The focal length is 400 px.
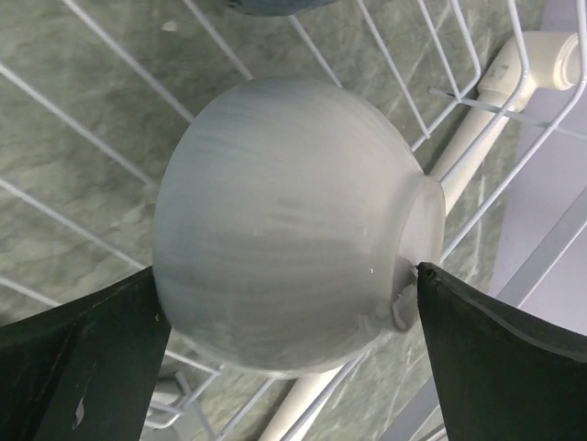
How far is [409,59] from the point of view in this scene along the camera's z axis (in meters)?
0.233

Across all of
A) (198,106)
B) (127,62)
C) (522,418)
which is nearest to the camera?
(522,418)

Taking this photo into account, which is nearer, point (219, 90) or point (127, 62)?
point (127, 62)

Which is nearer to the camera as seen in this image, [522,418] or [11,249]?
[522,418]

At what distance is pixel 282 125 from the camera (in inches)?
4.35

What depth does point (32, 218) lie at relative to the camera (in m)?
0.170

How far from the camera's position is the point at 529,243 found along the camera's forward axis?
361 mm

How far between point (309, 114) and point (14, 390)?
90 mm

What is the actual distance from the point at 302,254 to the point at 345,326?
25 mm

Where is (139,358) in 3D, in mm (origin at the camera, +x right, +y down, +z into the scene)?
(-45, 40, 117)

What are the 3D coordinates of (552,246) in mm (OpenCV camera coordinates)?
(115, 12, 170)

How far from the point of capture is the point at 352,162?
0.110 metres

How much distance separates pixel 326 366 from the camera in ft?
0.390

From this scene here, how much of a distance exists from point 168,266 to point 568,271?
0.354 metres

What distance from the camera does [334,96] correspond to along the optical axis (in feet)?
0.400

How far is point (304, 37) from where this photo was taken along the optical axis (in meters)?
0.196

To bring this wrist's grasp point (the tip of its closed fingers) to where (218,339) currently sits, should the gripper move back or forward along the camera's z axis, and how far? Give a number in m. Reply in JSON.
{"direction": "back", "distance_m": 0.035}

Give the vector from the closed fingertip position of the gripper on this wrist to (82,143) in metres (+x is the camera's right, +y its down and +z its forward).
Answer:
(-0.089, -0.050, 0.020)

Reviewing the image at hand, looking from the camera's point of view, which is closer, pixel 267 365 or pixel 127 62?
pixel 267 365

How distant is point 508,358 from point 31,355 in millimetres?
90

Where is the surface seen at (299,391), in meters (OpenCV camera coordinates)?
(0.004, 0.119, 0.277)

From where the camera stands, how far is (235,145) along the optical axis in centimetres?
10.9

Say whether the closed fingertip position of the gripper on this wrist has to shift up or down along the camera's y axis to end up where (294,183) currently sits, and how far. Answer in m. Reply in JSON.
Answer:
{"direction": "up", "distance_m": 0.028}

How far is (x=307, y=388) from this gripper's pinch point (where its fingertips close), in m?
0.159

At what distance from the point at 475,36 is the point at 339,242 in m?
0.219

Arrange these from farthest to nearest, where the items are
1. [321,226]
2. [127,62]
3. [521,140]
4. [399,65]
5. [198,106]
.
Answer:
[521,140], [399,65], [198,106], [127,62], [321,226]

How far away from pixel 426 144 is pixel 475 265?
15.8 centimetres
